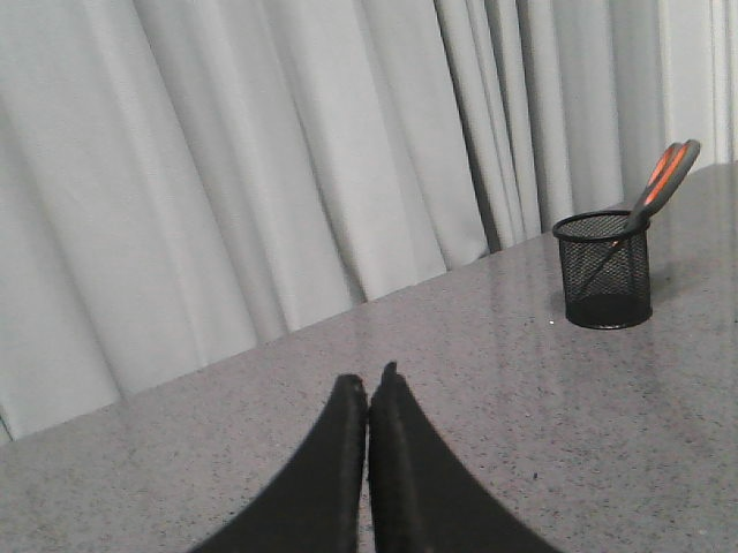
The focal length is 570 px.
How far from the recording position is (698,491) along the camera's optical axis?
34.8cm

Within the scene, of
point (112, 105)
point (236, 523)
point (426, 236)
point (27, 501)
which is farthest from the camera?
point (426, 236)

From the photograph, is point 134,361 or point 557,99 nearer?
point 134,361

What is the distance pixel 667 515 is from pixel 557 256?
46.4 cm

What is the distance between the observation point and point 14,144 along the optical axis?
1.818 feet

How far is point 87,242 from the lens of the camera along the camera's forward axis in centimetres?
59.9

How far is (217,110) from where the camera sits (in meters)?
0.62

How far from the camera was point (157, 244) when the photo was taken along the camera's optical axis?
0.60 meters

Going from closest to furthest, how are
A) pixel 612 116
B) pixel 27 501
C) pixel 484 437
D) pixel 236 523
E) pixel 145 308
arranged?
1. pixel 236 523
2. pixel 484 437
3. pixel 27 501
4. pixel 145 308
5. pixel 612 116

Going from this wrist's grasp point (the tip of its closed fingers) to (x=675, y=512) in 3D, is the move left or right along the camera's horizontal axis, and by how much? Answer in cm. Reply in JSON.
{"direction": "right", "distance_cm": 17.9}

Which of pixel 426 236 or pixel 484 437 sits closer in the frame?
pixel 484 437

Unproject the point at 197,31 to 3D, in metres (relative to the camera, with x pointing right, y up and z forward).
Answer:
(-0.179, 0.231, 0.595)

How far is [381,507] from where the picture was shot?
9.1 centimetres

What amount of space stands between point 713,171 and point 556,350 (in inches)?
26.55

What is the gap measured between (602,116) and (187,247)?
0.67 meters

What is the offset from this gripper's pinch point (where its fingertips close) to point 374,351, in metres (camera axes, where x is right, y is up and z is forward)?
(0.005, -0.072, 0.491)

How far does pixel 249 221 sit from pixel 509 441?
0.38m

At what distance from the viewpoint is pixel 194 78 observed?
0.61 m

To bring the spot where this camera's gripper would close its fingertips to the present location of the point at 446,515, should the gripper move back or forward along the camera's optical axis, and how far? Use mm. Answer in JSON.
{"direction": "back", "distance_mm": 48}

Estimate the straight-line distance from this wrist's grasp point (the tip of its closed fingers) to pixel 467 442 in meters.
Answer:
0.34

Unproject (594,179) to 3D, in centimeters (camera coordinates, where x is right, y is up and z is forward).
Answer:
(36.9, 12.3, 94.0)

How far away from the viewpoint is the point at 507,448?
419 mm

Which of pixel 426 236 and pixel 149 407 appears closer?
pixel 149 407

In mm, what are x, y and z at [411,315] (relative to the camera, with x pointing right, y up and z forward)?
(49, -74, 679)

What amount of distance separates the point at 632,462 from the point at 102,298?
523 millimetres

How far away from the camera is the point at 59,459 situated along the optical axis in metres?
0.52

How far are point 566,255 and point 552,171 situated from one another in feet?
1.17
